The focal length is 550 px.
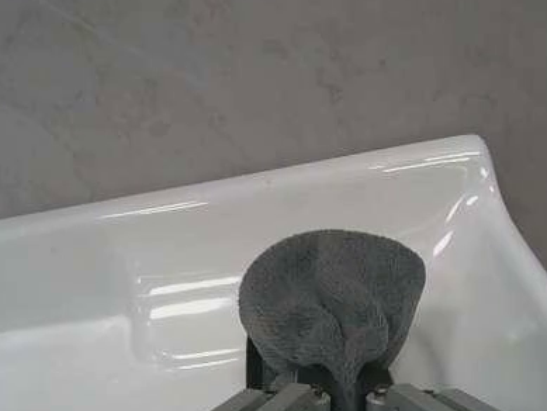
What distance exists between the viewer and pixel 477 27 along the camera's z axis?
0.916 feet

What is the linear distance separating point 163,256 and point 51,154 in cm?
8.4

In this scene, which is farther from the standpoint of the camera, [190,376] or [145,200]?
[145,200]

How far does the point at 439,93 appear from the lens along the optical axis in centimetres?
29.5

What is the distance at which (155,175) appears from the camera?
321 millimetres

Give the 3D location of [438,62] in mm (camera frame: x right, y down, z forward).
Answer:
(86, -74, 288)

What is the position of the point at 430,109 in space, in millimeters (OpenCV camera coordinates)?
(86, -52, 299)

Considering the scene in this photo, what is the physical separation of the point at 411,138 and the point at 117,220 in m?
0.173

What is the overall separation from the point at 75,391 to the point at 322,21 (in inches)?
9.13

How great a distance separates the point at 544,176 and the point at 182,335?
0.227 m

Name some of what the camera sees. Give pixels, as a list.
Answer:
- towel [333,306]

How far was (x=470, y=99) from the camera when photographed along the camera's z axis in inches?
11.66

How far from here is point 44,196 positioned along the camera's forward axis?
0.328 meters

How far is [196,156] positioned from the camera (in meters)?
0.315

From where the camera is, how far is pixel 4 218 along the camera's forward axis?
1.102 feet

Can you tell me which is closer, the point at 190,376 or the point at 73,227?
the point at 190,376

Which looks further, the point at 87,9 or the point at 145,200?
the point at 145,200

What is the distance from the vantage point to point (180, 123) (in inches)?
12.05
